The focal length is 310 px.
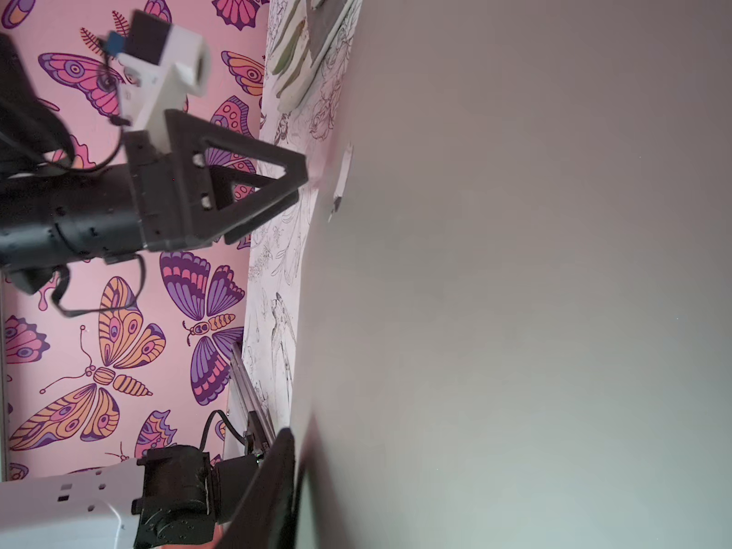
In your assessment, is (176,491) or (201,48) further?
(176,491)

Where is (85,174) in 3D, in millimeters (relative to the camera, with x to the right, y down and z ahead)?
(-168, -56, 167)

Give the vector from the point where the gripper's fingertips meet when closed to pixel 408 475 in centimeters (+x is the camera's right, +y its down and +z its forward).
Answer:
(2.6, 2.4, 2.8)

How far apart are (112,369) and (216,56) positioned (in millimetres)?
587

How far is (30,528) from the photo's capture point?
23.6 cm

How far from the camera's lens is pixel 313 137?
32.6 cm

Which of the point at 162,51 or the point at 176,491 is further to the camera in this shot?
the point at 176,491

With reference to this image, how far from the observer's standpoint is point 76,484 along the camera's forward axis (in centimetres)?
27.7

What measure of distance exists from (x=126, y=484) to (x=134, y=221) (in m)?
0.281

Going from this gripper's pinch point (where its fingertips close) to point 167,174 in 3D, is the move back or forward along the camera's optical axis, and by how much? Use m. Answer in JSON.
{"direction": "forward", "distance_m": 0.058}

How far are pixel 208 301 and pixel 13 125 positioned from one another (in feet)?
1.670

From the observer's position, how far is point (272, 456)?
7.4cm

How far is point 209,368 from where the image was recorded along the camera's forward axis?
645mm

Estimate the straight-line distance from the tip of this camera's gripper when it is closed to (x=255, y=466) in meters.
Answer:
0.364

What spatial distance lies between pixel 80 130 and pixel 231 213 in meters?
0.532

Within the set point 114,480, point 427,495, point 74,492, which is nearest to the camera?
point 427,495

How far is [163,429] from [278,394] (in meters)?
0.419

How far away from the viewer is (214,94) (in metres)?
0.552

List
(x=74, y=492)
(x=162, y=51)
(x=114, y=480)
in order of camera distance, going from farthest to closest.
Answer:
(x=114, y=480) > (x=74, y=492) > (x=162, y=51)

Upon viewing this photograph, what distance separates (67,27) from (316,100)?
0.461m

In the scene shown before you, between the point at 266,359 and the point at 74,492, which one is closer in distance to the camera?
the point at 74,492

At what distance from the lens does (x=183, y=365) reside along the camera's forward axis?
613mm

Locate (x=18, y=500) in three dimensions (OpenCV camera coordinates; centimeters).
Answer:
(-31.2, 19.0, 24.7)

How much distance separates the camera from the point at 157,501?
0.291 m

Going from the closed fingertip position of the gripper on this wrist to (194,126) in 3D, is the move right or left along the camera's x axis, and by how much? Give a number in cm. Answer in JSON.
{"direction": "left", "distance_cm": 7.6}

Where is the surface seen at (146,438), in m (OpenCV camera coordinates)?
(-0.459, 0.319, 0.602)

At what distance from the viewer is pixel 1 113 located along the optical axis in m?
0.139
